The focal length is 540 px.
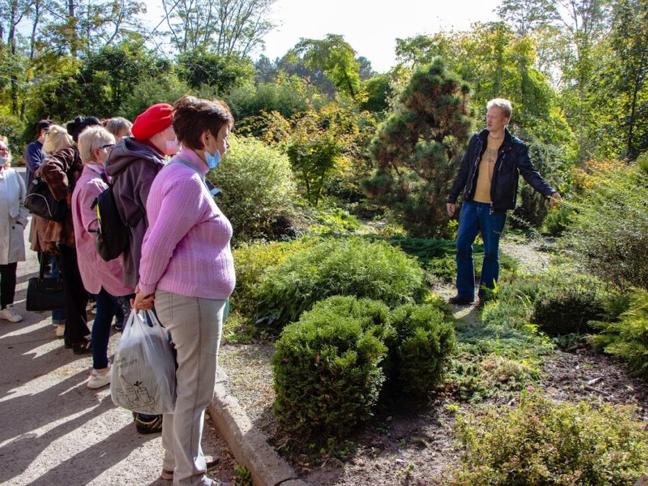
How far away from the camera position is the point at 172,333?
2.61 m

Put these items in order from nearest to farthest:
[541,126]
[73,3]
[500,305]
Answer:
[500,305], [541,126], [73,3]

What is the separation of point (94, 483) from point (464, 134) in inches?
293

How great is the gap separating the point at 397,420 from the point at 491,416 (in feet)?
2.55

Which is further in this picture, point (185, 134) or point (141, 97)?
point (141, 97)

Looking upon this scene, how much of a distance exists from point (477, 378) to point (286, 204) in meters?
5.28

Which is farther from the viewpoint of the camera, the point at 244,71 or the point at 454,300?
the point at 244,71

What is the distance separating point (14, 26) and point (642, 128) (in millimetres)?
38706

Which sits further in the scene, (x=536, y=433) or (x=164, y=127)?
(x=164, y=127)

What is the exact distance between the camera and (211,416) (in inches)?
148

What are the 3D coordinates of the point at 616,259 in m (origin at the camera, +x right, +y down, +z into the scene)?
(2.40, 0.13, 4.38)

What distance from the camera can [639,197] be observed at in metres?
4.44

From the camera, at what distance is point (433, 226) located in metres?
8.81

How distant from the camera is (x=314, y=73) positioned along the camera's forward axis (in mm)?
70829

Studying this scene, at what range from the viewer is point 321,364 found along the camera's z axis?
297cm

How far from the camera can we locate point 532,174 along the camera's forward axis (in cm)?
535

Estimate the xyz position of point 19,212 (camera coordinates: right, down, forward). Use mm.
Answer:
(-3320, -336, 5892)

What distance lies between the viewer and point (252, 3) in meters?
39.6

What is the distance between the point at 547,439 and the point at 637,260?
257cm

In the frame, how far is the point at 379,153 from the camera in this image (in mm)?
9147

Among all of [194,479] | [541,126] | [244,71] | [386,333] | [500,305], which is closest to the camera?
[194,479]

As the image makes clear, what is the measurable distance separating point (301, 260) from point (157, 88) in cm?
1449

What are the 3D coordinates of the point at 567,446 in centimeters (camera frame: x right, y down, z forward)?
(103, 86, 226)
